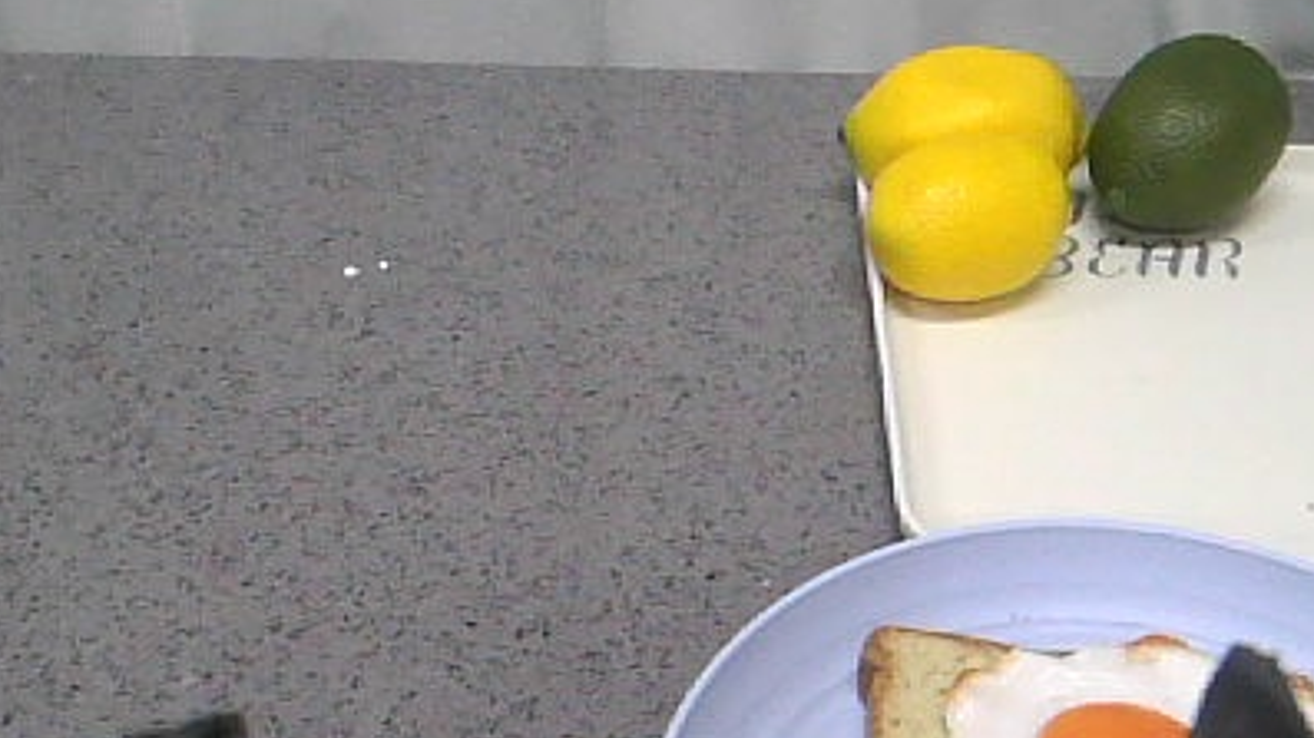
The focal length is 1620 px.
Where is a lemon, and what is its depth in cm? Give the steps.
Position in the image: (961, 91)
Edge pixels: (847, 116), (1079, 105)
Span in the image = √((1079 − 847)² + (116 − 105)²) = 232 px
Actual span ≈ 8.4 cm
Depth = focal length × actual span / span in the image = 1620 × 8.4 / 232 = 58.7 cm
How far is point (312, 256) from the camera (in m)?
0.594
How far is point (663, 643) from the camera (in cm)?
43.8
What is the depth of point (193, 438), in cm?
50.3
